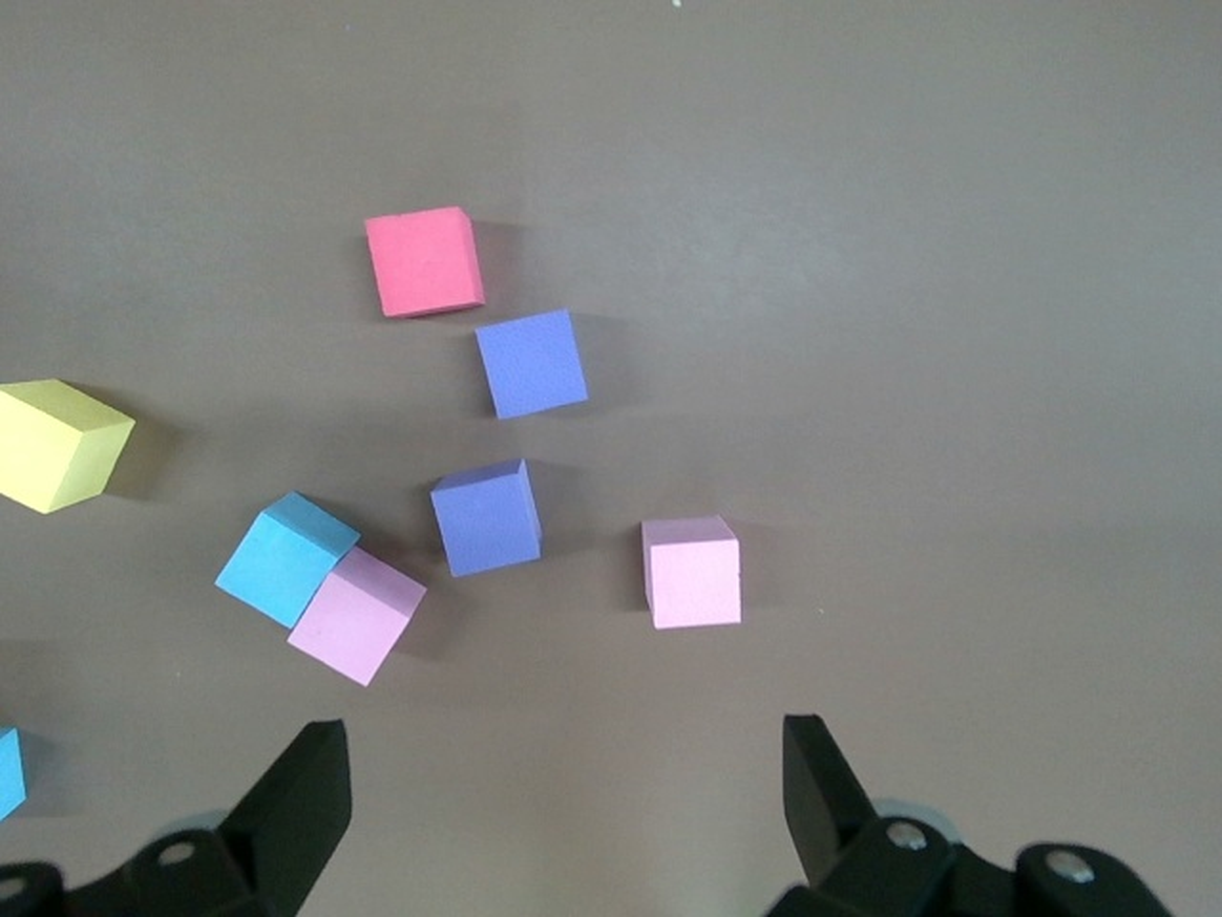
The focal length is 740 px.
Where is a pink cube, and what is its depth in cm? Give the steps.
Pixel: (426, 266)
Edge pixels: (416, 212), (433, 312)
Size in the image = √((433 − 416)² + (312 − 212)²) = 101 px
Real size ≈ 6.1 cm
Depth = focal length × real size / size in the image = 740 × 6.1 / 101 = 44.7 cm
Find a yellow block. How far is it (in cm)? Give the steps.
Pixel: (62, 438)
Edge pixels: (20, 500), (75, 391)
Size in the image = √((75 − 20)² + (500 − 391)²) = 122 px
Real size ≈ 8.1 cm
Depth = focal length × real size / size in the image = 740 × 8.1 / 122 = 49.1 cm
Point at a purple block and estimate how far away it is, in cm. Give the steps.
Pixel: (350, 629)
Edge pixels: (327, 663), (388, 566)
Size in the image = √((388 − 327)² + (663 − 566)²) = 115 px
Real size ≈ 7.8 cm
Depth = focal length × real size / size in the image = 740 × 7.8 / 115 = 50.2 cm
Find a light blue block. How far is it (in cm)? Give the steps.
Pixel: (294, 543)
Edge pixels: (255, 606), (320, 509)
Size in the image = √((320 − 255)² + (606 − 509)²) = 117 px
Real size ≈ 7.9 cm
Depth = focal length × real size / size in the image = 740 × 7.9 / 117 = 50.0 cm
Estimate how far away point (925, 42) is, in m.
0.507
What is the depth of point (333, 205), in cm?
50.8
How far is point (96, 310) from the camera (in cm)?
51.3
